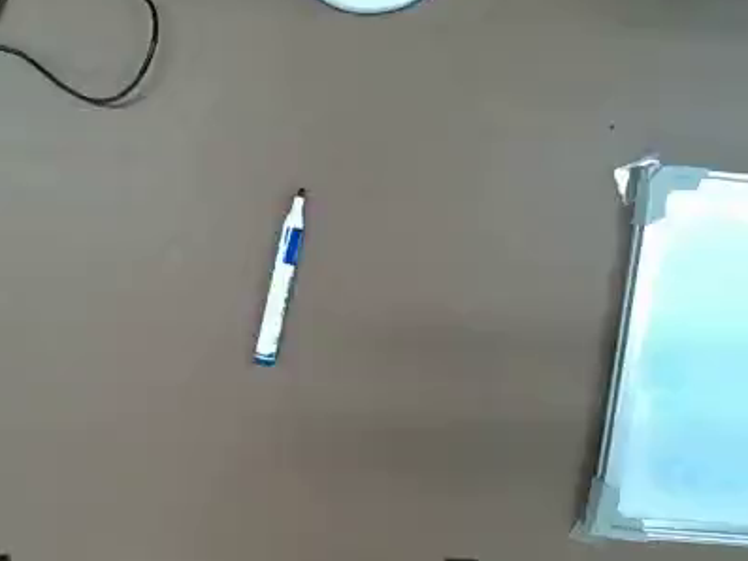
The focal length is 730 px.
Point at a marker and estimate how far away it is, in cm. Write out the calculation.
Pixel: (281, 279)
Opposite edges: (263, 364), (302, 189)
Span in the image = √((302 − 263)² + (364 − 189)²) = 179 px
Real span ≈ 13.5 cm
Distance = focal length × real span / span in the image = 730 × 13.5 / 179 = 55.1 cm
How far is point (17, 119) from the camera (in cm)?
54.4
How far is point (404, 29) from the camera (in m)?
0.542
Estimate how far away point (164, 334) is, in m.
0.566
